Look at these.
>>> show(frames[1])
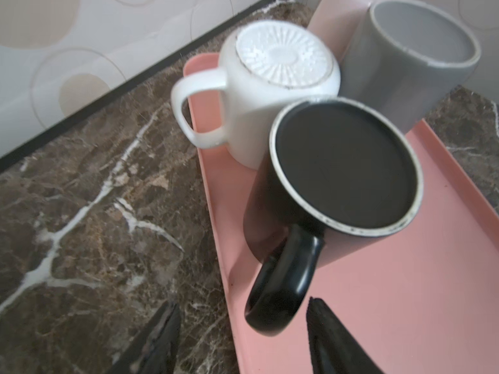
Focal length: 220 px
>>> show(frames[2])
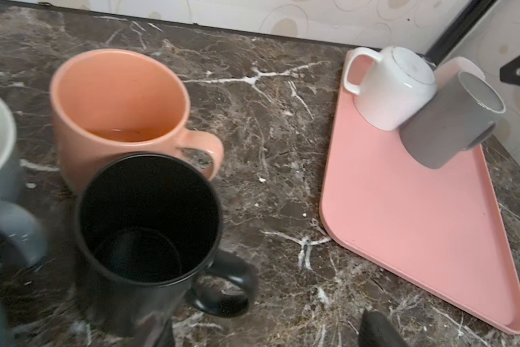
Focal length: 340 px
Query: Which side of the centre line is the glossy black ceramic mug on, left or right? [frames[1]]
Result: right
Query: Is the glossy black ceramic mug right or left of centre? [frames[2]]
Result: left
